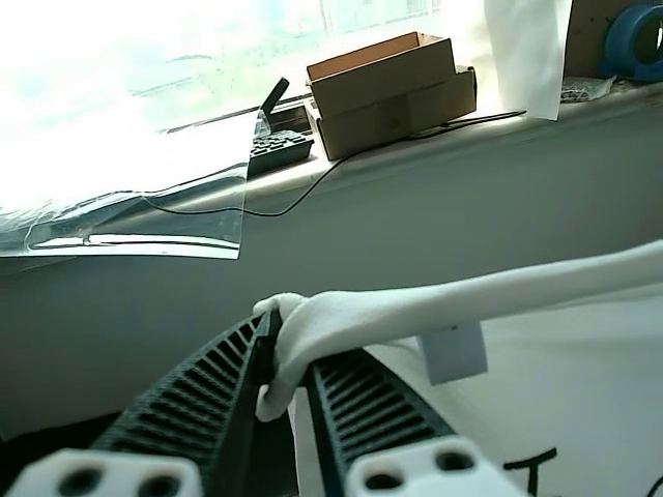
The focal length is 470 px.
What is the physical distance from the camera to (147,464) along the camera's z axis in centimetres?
7.2

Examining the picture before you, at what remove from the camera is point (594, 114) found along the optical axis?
0.523m

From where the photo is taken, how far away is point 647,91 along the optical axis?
1.750 ft

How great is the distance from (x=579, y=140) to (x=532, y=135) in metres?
0.057

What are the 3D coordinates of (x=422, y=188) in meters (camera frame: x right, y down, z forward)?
(0.112, -0.058, 0.516)

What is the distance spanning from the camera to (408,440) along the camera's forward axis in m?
0.082

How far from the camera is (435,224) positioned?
0.536 m

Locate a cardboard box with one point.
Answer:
[388,87]

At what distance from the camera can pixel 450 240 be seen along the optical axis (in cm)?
54.8

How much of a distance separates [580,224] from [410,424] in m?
0.571

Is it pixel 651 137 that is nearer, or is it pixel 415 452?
pixel 415 452

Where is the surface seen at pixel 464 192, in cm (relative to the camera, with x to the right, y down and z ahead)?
(16.2, -5.6, 52.9)

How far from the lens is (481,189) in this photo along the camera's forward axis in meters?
0.532

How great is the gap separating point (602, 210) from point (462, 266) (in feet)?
0.593

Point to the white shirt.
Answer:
(414, 312)

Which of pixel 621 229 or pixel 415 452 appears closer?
pixel 415 452

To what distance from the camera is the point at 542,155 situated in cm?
52.8
